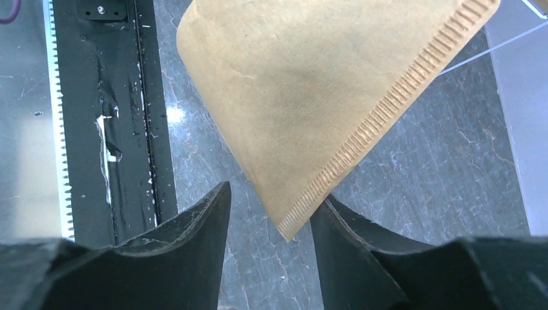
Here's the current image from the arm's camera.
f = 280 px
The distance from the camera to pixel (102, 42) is 43.8 centimeters.
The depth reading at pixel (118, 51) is 44.3 centimeters.
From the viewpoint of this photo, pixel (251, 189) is 46.6 centimeters away.
